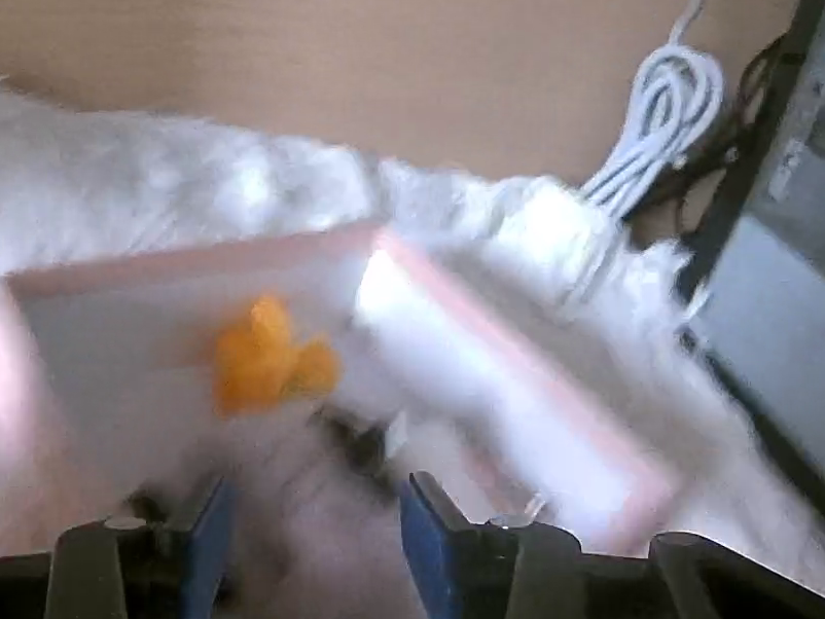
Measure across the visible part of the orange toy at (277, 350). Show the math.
Physical size: about 5.3 cm
Edges: (212, 368), (323, 338)
Size in the image = sqrt((323 - 212)^2 + (368 - 338)^2) = 115 px
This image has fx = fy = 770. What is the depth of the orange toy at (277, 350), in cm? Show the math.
Distance = focal length * physical size / size in the image = 770 * 5.3 / 115 = 35.5 cm
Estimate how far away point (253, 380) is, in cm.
32.3
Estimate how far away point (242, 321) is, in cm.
34.5
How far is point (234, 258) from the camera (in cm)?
32.3
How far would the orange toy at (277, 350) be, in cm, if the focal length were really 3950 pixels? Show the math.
Distance = focal length * physical size / size in the image = 3950 * 5.3 / 115 = 182.0 cm
